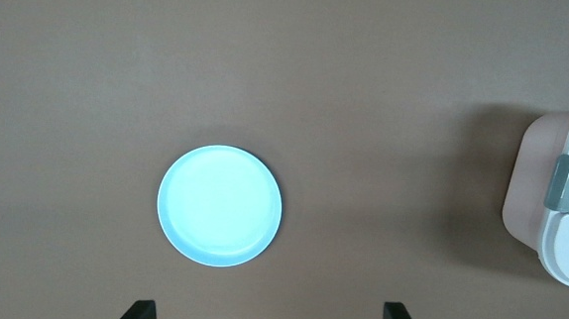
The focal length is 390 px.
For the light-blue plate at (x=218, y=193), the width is 186 millimetres.
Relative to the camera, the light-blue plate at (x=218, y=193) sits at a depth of 587 millimetres.
